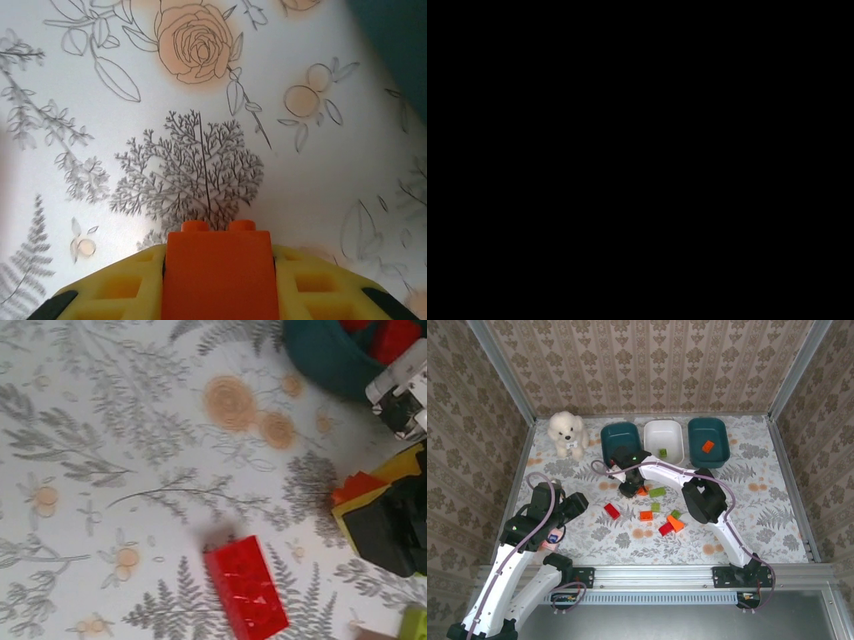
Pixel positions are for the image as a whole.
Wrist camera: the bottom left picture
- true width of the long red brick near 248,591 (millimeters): 36
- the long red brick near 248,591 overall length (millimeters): 65
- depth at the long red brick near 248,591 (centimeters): 28.5
